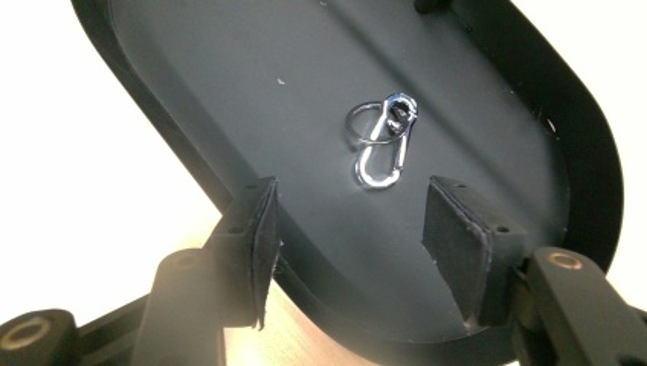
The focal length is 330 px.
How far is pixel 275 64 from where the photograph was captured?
176mm

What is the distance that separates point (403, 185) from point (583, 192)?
3.41 inches

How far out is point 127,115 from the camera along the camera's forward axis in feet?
0.574

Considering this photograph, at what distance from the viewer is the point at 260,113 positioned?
174 mm

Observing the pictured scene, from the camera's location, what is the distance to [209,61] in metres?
0.177

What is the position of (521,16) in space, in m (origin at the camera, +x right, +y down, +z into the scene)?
(0.091, -0.077, 0.151)

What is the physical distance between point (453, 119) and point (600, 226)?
0.082 meters

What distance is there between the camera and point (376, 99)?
173mm

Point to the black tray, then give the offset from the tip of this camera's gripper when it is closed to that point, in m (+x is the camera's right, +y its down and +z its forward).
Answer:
(191,145), offset (-0.078, -0.026, 0.061)

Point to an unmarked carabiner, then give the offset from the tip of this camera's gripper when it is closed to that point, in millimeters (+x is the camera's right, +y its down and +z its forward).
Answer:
(385, 145), offset (23, -26, 59)

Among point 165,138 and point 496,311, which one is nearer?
point 496,311

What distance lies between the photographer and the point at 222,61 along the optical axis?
0.177 meters

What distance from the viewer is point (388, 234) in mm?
168

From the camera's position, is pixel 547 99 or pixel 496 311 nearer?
pixel 496 311

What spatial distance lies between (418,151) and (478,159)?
3.1cm

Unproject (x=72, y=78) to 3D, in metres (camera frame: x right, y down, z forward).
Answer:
(-0.135, -0.056, 0.178)

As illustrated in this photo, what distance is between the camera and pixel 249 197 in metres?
0.090

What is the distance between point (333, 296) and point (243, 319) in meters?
0.099
